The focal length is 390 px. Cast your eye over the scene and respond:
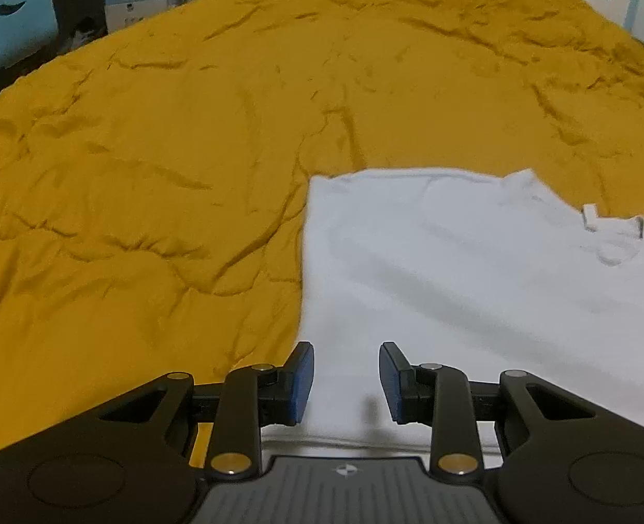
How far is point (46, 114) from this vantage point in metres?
0.363

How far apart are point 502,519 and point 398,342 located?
172 mm

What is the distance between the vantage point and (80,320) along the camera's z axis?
0.207 m

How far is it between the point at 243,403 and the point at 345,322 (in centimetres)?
14.2

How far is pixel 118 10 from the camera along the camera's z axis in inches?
55.77

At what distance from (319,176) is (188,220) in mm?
113

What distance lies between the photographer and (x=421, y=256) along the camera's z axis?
0.262m

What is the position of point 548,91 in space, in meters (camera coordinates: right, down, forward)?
(0.398, -0.305, 0.549)

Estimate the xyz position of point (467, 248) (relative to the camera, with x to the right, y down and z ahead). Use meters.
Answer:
(0.108, -0.010, 0.273)

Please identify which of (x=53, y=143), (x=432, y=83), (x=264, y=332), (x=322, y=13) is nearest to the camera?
(x=264, y=332)

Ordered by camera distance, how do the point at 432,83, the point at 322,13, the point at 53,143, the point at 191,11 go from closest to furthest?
1. the point at 53,143
2. the point at 432,83
3. the point at 191,11
4. the point at 322,13

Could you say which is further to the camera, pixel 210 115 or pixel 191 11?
pixel 191 11

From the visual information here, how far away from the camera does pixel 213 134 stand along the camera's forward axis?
1.149 ft

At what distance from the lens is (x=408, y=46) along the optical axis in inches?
24.45

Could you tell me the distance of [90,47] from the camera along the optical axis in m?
0.500

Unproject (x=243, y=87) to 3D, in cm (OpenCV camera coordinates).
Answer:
(-9.7, -21.0, 42.7)

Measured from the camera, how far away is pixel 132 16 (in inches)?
56.31

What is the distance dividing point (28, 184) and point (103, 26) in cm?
199.9

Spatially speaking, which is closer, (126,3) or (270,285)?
(270,285)

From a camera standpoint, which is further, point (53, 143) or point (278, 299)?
point (53, 143)

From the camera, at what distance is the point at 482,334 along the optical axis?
222mm

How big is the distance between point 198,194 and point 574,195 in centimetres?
37.7
